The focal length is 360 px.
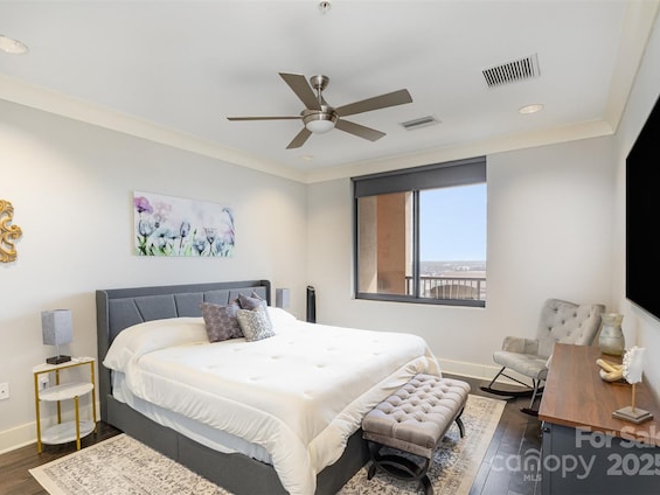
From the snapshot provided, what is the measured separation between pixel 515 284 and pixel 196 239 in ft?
11.9

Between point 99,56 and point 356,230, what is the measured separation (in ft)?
12.2

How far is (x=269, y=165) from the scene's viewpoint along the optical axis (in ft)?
16.4

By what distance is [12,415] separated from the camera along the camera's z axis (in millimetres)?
2683

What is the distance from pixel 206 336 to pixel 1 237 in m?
1.72

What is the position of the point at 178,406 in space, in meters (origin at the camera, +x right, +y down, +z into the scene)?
(-1.00, 1.05, 2.33)

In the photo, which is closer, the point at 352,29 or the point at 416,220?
the point at 352,29

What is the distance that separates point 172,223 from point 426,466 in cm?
319

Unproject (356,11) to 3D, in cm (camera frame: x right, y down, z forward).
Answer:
(15, -130, 198)

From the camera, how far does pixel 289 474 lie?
1.77 meters

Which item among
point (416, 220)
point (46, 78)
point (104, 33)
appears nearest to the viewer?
point (104, 33)

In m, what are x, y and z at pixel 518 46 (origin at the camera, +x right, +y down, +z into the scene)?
(1.21, -1.30, 2.34)

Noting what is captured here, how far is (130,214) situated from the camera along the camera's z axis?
11.3 ft

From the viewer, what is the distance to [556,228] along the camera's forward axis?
3.86 metres

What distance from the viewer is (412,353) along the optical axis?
3126mm

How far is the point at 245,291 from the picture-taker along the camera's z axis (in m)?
4.44

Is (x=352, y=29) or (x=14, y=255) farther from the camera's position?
(x=14, y=255)

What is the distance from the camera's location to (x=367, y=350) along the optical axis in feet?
9.60

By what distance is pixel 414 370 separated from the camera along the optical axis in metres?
3.02

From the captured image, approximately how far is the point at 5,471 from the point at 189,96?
9.95 ft

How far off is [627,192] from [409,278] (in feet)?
9.12

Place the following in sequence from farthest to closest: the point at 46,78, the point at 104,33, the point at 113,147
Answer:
the point at 113,147, the point at 46,78, the point at 104,33
